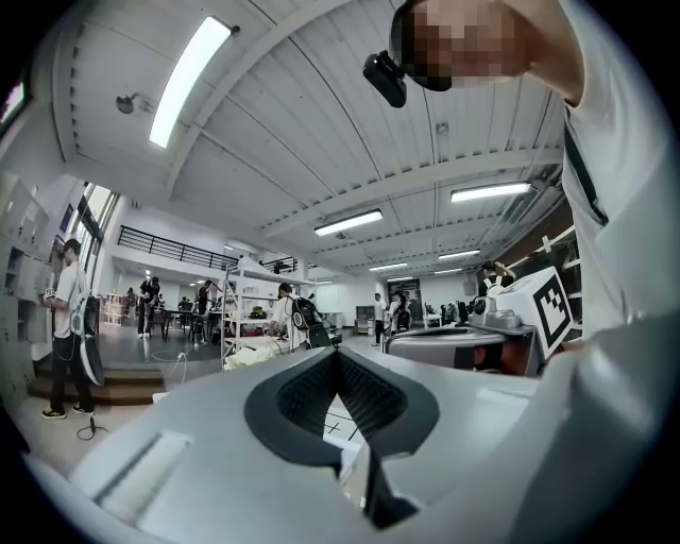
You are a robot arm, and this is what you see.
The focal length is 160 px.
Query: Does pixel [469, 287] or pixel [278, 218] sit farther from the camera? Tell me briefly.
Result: Pixel [469, 287], by depth.
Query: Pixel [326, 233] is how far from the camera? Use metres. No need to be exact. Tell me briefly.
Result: Pixel [326, 233] sits about 2.8 meters away.
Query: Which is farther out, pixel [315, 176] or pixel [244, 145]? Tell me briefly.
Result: I think pixel [315, 176].
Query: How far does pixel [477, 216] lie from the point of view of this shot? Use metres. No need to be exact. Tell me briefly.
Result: 2.8 meters from the camera.
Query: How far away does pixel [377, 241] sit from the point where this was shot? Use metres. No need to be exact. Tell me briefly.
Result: About 4.1 meters from the camera.
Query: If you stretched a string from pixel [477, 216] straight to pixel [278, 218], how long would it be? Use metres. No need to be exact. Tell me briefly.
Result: Somewhere around 4.3 meters.
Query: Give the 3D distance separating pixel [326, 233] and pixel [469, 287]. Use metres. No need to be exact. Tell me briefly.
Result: It comes to 5.2 meters.
